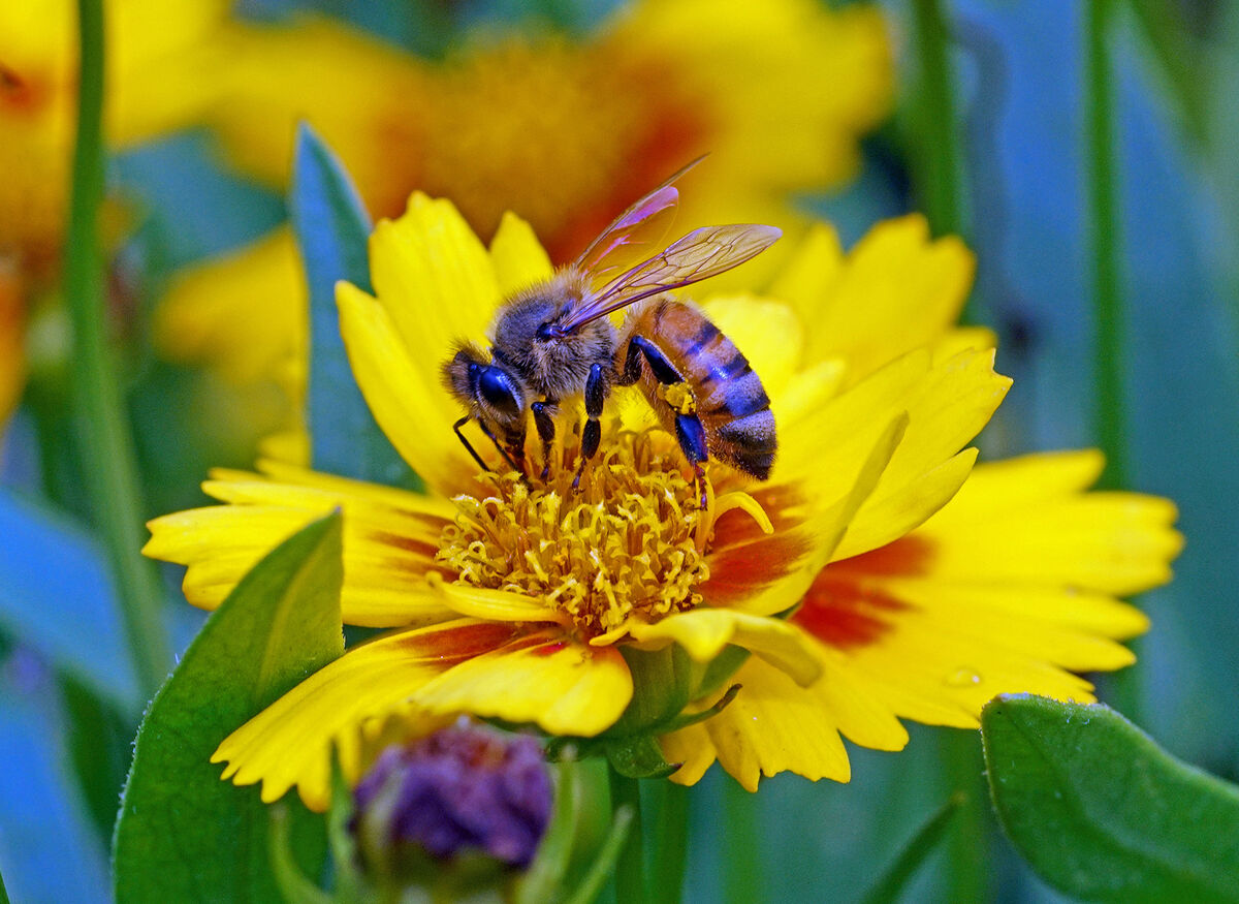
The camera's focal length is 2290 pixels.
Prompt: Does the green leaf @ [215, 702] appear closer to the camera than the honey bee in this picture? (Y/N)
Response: Y

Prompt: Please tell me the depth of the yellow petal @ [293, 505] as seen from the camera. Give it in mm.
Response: 89 millimeters

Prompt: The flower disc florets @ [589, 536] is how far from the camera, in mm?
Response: 91 millimeters

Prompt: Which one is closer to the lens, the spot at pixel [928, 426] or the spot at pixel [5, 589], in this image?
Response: The spot at pixel [928, 426]

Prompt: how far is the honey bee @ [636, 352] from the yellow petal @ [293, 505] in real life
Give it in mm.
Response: 19 millimeters

